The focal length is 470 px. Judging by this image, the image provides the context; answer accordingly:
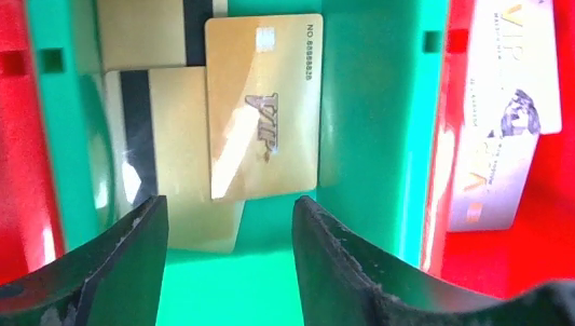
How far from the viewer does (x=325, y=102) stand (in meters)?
0.219

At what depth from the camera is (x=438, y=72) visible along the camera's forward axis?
0.152 m

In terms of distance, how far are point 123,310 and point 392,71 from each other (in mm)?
115

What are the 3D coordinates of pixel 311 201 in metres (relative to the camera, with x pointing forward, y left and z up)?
(0.135, -0.006, -0.011)

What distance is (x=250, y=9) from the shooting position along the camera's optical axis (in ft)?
0.658

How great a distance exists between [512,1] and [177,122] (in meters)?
0.168

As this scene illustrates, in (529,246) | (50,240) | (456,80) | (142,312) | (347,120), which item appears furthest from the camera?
(529,246)

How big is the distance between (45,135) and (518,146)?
22.2 centimetres

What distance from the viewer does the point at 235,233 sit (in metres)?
0.229

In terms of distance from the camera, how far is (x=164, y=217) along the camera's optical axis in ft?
0.454

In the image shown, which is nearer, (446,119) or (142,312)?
(142,312)

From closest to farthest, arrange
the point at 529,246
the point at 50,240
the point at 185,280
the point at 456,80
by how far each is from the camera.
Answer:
the point at 50,240 < the point at 456,80 < the point at 185,280 < the point at 529,246

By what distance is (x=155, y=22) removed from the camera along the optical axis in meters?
0.188

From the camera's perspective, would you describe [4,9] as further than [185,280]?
No

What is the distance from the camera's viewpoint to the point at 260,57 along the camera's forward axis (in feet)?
0.672

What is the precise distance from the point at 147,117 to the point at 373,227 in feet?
0.345

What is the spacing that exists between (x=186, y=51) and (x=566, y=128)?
0.189m

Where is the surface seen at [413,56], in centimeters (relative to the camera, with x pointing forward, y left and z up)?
(14.9, -3.9, 3.3)

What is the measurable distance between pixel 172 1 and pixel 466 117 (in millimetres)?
144

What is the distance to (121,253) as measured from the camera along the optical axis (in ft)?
0.298

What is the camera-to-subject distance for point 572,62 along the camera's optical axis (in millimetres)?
238

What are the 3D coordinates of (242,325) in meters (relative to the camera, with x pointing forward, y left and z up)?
(0.192, 0.019, -0.066)
